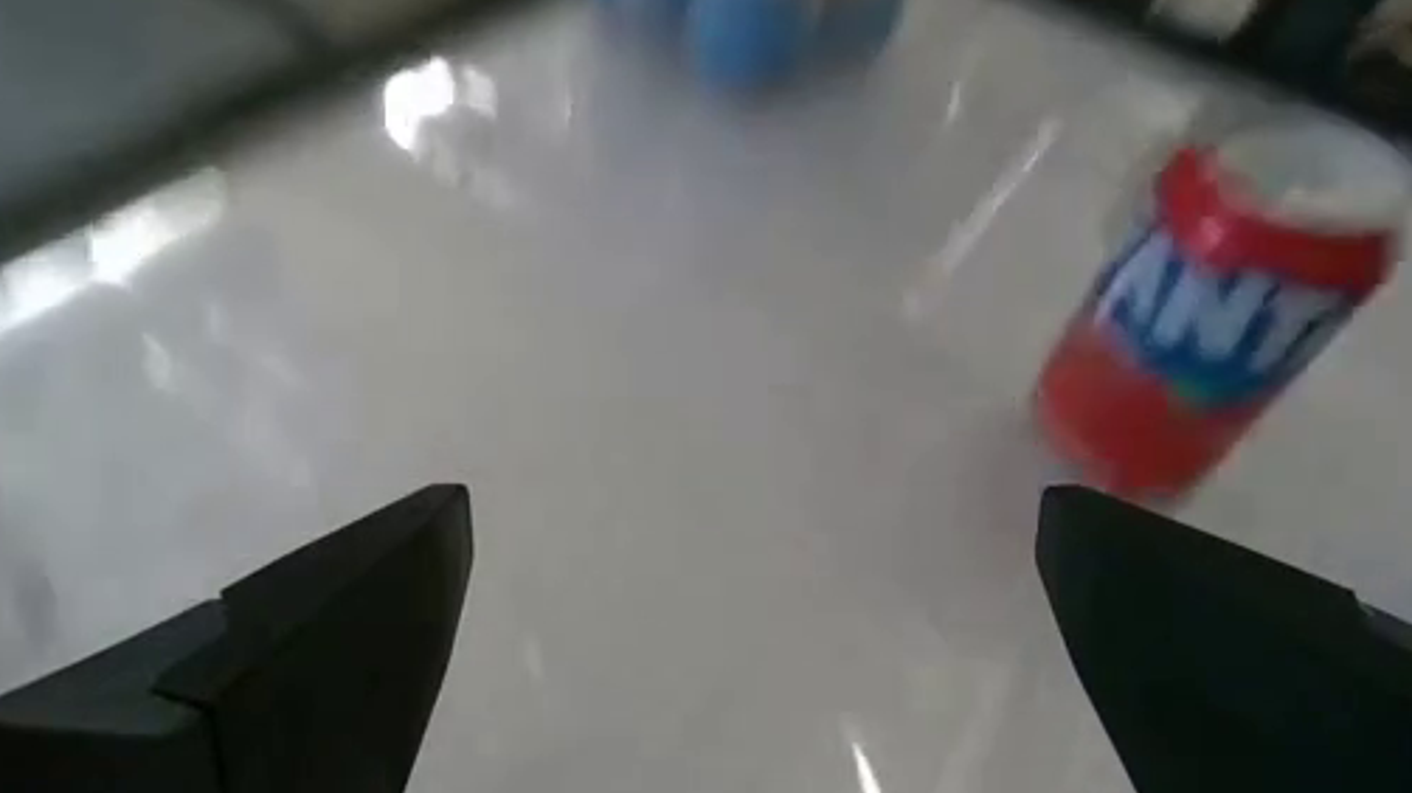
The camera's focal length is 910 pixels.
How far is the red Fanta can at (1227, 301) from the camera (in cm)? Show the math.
Physical span ≈ 6.0 cm
Edge pixels: (1142, 224), (1300, 367)
Span in pixels = sqrt((1300 - 1142)^2 + (367 - 224)^2) = 213 px
Distance from the camera = focal length * physical span / span in pixels = 910 * 6.0 / 213 = 25.6 cm
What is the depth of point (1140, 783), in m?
0.089
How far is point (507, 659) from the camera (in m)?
0.252
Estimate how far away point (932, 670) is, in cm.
26.5
